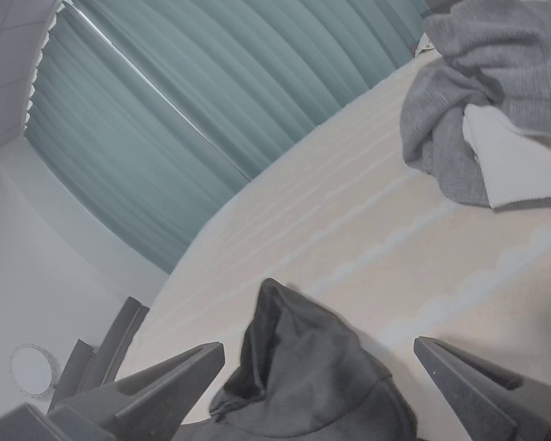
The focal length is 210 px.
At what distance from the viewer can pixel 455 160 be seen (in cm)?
12.8

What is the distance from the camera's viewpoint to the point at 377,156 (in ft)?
0.965

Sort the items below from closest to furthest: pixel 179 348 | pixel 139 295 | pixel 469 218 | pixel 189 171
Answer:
pixel 469 218
pixel 179 348
pixel 189 171
pixel 139 295

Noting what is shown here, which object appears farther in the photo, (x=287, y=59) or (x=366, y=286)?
(x=287, y=59)

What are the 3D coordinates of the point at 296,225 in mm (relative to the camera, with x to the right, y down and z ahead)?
(33, 8, 334)

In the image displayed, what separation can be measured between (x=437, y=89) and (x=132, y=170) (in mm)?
2008

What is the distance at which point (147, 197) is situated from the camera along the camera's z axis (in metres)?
1.737

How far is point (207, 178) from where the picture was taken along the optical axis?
1.546 m

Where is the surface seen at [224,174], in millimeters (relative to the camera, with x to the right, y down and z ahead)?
(-363, -327, 1500)

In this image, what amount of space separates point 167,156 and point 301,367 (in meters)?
1.694

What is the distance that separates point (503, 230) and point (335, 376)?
0.148 m

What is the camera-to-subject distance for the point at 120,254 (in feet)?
6.678

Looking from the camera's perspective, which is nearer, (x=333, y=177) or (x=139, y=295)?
(x=333, y=177)

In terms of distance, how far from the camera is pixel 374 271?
0.509ft

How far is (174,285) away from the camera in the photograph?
833 millimetres

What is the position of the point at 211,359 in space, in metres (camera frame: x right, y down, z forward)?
(-0.031, 0.060, 0.082)

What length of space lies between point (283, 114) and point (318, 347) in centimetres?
128.9

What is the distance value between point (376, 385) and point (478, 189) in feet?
0.485

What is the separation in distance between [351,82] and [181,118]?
108.7cm

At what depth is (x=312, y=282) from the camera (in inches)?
8.16

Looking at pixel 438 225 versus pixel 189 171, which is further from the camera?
pixel 189 171

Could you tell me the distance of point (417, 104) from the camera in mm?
173

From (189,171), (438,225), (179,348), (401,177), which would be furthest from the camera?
(189,171)
